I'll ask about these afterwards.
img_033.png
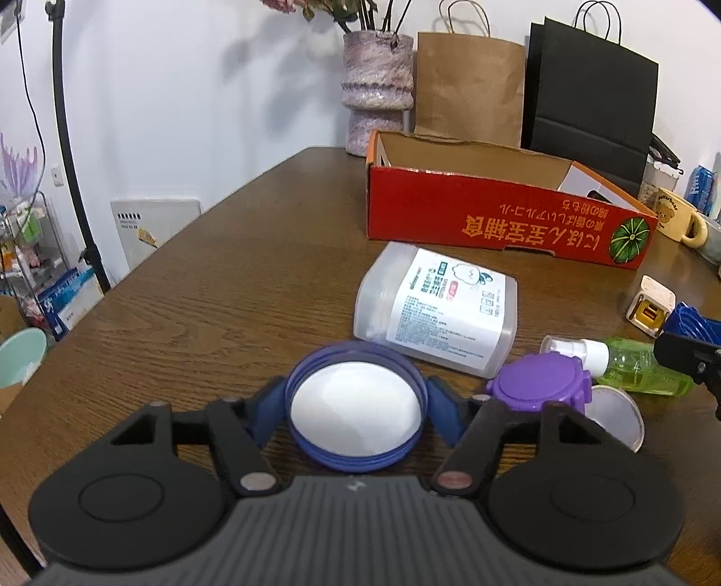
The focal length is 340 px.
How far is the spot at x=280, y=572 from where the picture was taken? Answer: It's 3.6 centimetres away.
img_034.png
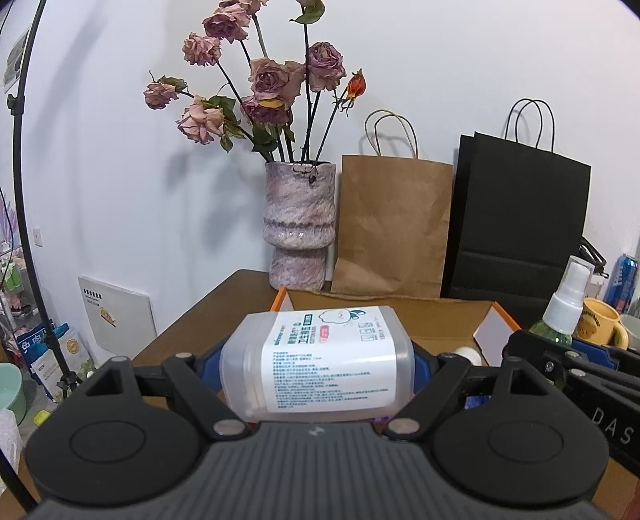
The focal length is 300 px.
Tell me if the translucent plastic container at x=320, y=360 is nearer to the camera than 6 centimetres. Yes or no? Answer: No
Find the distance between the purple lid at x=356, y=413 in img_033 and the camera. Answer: Close to 14.0 centimetres.
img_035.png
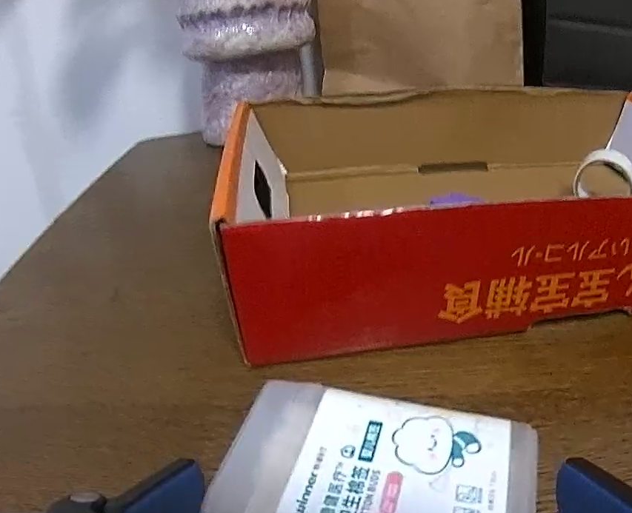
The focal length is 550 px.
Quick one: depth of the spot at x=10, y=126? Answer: Estimated at 66.1 centimetres.
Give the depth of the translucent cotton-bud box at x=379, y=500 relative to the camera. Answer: I'd estimate 12.4 centimetres.
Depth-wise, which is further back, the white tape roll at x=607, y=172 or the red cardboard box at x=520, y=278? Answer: It's the white tape roll.
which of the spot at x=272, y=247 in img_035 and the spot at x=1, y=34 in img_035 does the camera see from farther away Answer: The spot at x=1, y=34 in img_035 is further away.
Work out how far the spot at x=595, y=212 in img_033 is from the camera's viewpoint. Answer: Estimated at 26.1 centimetres.
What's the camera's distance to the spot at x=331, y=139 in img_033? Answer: The camera is 67.9 centimetres from the spot at x=331, y=139 in img_033.
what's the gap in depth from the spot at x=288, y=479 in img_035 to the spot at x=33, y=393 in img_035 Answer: Something like 10.9 centimetres.
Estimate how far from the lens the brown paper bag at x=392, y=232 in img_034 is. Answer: Depth: 52.0 centimetres.
